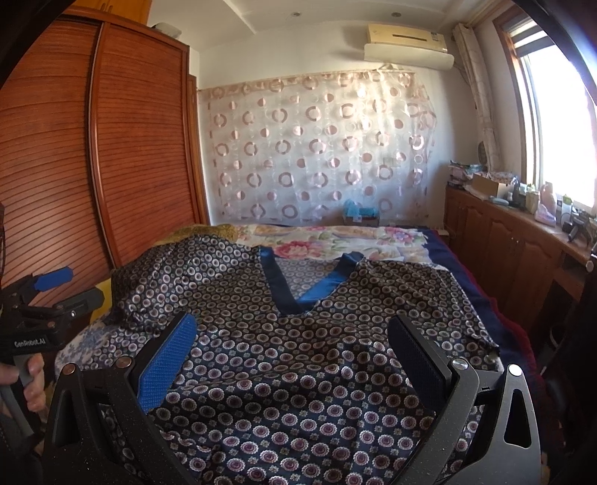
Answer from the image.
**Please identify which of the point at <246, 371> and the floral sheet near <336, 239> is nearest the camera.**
The point at <246, 371>

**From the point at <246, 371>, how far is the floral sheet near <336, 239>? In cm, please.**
116.0 centimeters

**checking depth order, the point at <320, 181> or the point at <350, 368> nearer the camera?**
The point at <350, 368>

